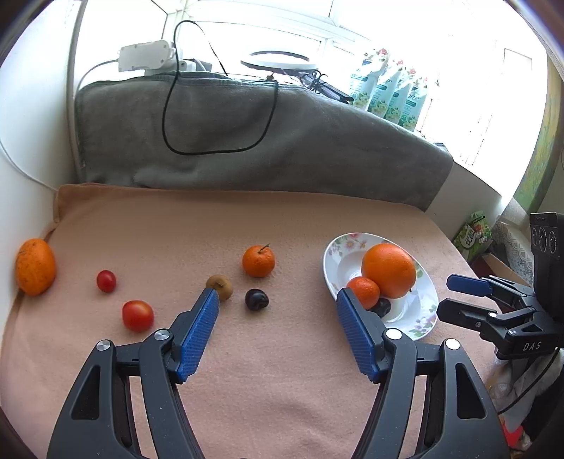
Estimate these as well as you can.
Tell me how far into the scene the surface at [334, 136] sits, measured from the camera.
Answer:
roughly 12.6 inches
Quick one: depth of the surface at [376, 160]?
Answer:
roughly 14.9 inches
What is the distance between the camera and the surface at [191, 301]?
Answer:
roughly 8.2 inches
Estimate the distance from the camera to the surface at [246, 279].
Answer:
roughly 9.6 inches
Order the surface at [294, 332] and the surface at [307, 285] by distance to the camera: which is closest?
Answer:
the surface at [294, 332]
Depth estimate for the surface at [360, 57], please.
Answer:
roughly 16.2 inches
